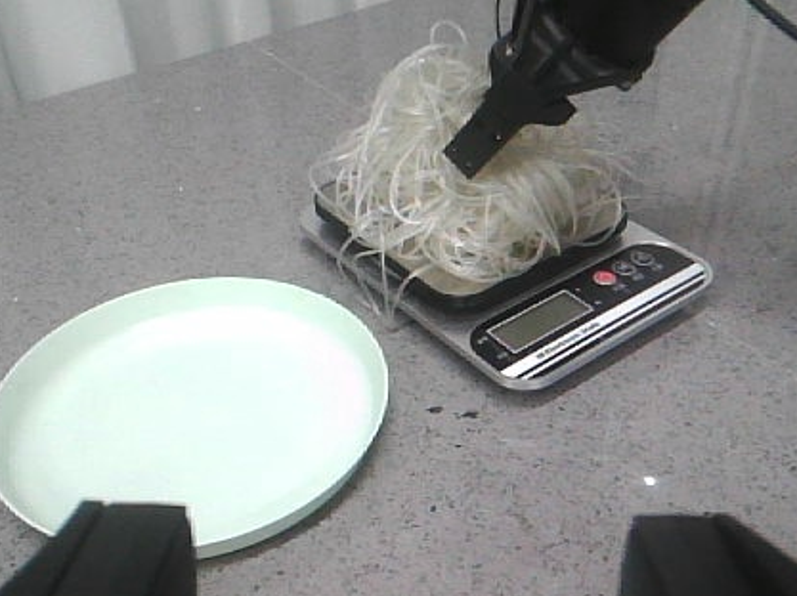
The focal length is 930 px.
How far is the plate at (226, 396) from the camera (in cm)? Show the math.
True span: about 18.0 cm
Edge pixels: (1, 383), (372, 439)
Span in the image = sqrt((372 - 1)^2 + (439 - 383)^2) = 375 px
Depth = focal length * true span / span in the image = 930 * 18.0 / 375 = 44.6 cm
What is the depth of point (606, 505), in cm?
40.2
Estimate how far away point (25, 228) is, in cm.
59.4
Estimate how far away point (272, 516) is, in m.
0.384
